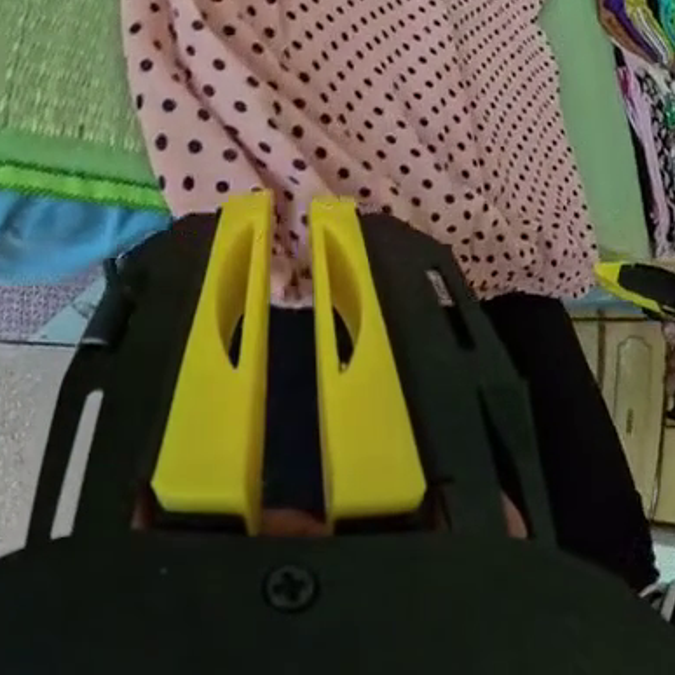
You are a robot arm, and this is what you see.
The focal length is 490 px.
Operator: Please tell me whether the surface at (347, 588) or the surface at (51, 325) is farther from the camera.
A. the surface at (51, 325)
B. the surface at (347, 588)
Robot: A.
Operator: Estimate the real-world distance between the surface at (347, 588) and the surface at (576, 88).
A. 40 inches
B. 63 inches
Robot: A.
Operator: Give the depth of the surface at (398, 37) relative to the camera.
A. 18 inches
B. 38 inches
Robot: A.
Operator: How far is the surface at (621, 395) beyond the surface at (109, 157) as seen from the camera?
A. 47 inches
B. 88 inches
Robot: B.
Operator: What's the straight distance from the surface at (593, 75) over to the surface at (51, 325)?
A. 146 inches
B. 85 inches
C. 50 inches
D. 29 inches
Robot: C.
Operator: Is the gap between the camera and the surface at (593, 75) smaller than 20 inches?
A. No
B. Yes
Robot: A.
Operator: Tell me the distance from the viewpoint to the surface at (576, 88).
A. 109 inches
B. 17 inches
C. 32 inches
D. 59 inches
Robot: C.
